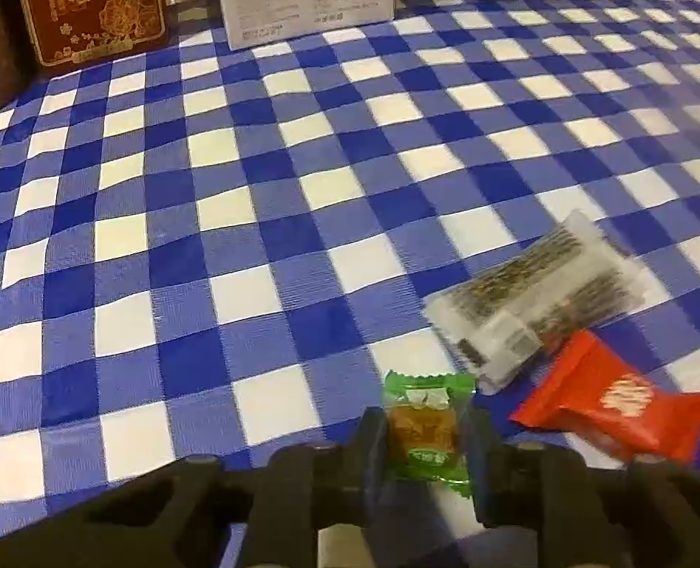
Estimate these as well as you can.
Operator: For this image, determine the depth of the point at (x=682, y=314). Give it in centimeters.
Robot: 21.3
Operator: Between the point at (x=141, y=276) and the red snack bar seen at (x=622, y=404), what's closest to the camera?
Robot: red snack bar seen at (x=622, y=404)
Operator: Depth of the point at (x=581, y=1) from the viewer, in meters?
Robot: 0.445
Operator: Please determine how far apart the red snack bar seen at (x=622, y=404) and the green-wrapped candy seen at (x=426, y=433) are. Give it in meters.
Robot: 0.069
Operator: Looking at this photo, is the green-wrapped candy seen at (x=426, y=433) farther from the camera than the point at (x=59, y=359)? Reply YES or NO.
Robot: NO
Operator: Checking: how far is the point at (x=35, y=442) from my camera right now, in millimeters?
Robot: 184
